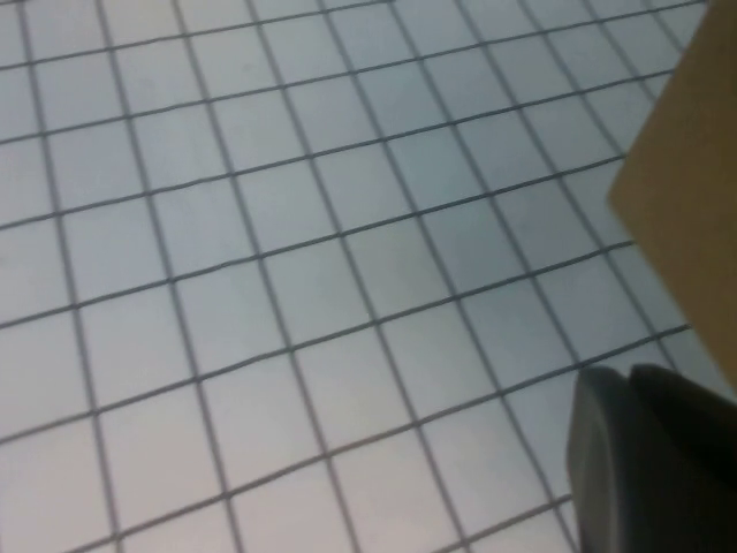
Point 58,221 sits 32.8 cm from the camera.
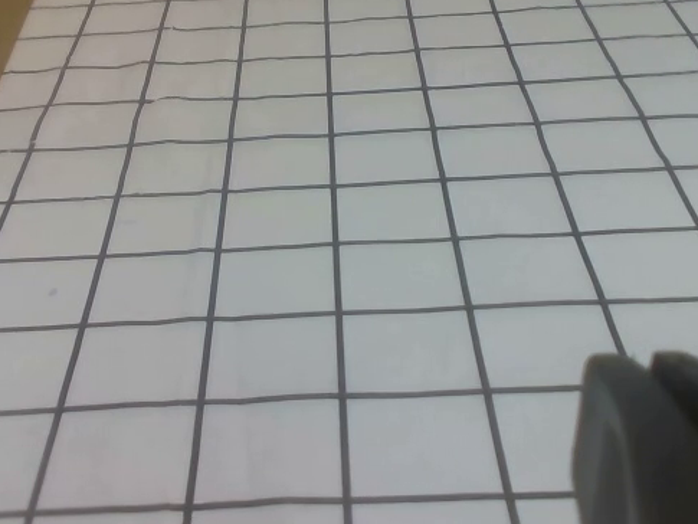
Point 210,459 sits 27.7 cm from the camera.
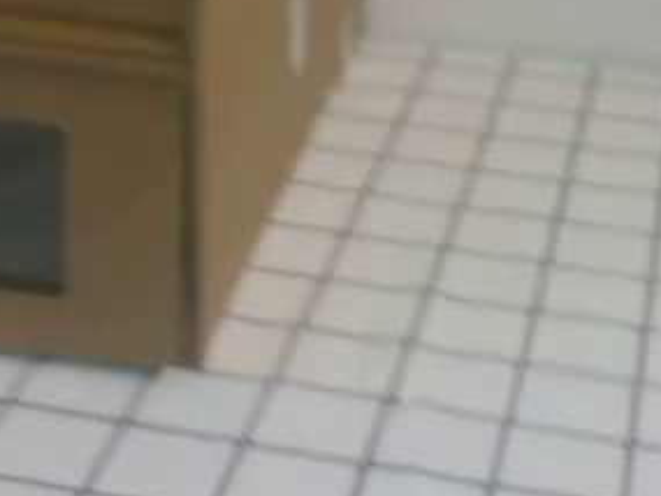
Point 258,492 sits 51.2 cm from the camera.
